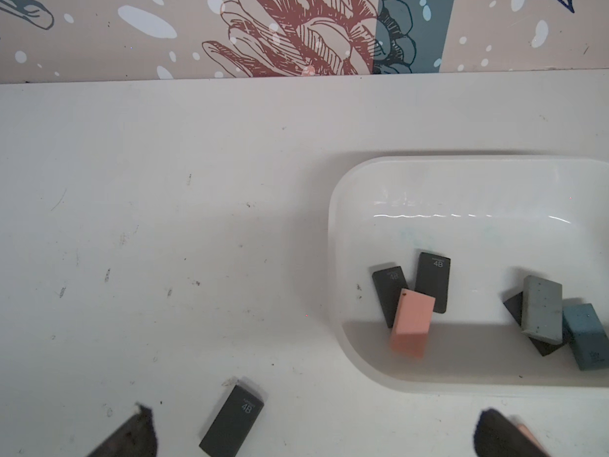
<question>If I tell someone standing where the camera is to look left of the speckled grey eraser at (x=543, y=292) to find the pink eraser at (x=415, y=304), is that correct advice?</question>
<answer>yes</answer>
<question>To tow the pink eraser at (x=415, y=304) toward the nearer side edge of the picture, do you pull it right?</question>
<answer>yes</answer>
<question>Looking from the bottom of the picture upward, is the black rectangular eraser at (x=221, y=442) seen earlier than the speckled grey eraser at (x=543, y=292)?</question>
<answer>yes</answer>
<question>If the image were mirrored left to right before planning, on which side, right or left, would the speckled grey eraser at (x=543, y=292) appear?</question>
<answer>left</answer>
